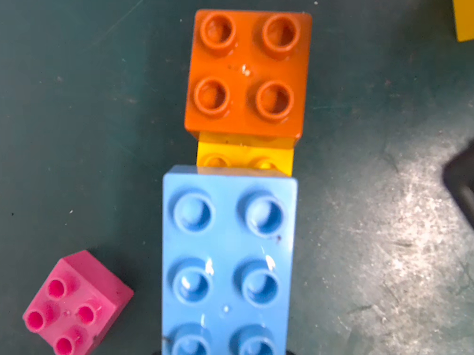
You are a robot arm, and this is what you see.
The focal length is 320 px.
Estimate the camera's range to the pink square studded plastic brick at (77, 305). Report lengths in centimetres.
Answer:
approximately 13.0 centimetres
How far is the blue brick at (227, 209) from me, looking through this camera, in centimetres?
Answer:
approximately 7.9 centimetres
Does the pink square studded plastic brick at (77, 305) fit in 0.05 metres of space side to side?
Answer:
yes
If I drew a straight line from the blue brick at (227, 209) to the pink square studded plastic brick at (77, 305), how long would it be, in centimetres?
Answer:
approximately 8.9 centimetres
